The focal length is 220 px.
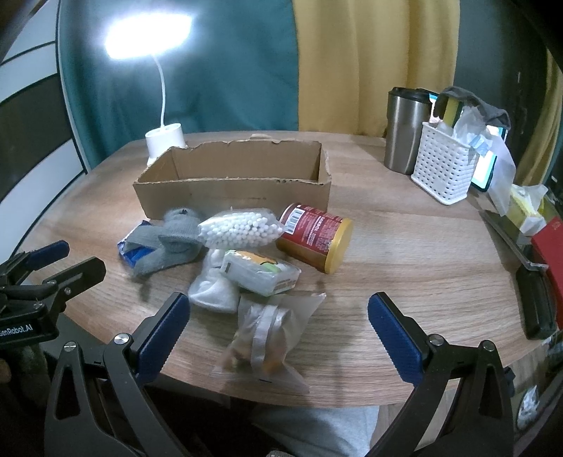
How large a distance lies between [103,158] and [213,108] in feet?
1.410

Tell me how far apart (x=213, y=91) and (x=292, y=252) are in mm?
519

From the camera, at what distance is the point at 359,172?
0.370 meters

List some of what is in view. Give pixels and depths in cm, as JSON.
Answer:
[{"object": "cardboard box", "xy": [233, 192], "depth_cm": 23.2}]

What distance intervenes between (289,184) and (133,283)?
21.2cm

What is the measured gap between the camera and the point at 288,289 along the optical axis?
0.609 feet

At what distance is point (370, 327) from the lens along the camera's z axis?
17.1 cm

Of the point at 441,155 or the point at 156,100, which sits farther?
the point at 156,100

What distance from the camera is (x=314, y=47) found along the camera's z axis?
363 millimetres

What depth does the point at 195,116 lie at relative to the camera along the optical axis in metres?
0.546

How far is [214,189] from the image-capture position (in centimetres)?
23.1

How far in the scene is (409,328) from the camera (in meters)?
0.070

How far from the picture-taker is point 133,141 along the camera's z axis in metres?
0.615

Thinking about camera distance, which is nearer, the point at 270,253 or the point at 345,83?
the point at 270,253

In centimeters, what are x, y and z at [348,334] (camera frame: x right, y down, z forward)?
(6.2, 9.0, 16.9)

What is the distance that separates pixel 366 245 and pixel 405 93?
10.93 inches

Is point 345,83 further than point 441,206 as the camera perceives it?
Yes

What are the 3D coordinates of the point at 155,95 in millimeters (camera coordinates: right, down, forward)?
(-370, -415, 485)
